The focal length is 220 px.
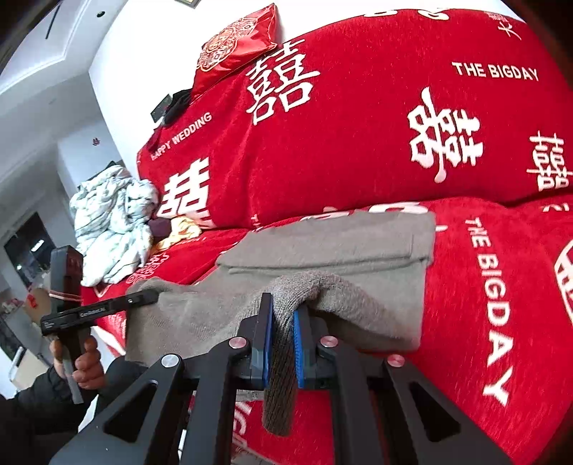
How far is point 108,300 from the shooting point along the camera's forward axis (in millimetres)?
190

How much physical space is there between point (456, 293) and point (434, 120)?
1.207 feet

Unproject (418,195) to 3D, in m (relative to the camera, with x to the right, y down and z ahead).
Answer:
(0.318, -0.113, 0.429)

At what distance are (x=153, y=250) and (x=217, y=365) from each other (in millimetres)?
937

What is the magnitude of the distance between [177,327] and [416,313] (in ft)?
0.855

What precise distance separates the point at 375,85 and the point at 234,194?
519 millimetres

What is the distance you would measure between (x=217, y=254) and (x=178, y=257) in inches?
6.90

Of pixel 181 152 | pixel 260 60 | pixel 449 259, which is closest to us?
pixel 449 259

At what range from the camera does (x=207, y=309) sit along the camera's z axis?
0.208 meters

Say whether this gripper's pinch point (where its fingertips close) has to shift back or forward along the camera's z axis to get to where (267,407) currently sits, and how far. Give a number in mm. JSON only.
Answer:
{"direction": "back", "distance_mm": 41}

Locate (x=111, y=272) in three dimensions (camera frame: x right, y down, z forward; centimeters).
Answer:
(-72.4, 12.0, 73.4)

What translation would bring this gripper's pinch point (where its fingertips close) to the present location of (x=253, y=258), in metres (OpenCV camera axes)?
(-0.055, -0.008, 0.298)

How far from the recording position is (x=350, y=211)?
0.543 metres

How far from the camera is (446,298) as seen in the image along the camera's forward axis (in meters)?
0.197

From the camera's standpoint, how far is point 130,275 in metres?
0.717

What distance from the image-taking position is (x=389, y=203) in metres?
0.475

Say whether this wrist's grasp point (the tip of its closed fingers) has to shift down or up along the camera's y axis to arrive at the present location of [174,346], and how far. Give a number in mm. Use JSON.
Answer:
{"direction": "down", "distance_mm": 71}

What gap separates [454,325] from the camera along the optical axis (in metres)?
0.166

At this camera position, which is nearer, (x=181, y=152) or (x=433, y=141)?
(x=433, y=141)

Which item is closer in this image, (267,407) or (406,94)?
(267,407)

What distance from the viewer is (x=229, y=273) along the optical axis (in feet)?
1.431

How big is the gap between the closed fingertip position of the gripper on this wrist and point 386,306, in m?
0.160

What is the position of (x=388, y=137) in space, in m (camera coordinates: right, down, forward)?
(0.231, -0.231, 0.396)

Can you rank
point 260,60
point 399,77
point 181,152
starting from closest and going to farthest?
point 399,77, point 260,60, point 181,152

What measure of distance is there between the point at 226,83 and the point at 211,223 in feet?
1.675

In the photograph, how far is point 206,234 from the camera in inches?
32.63
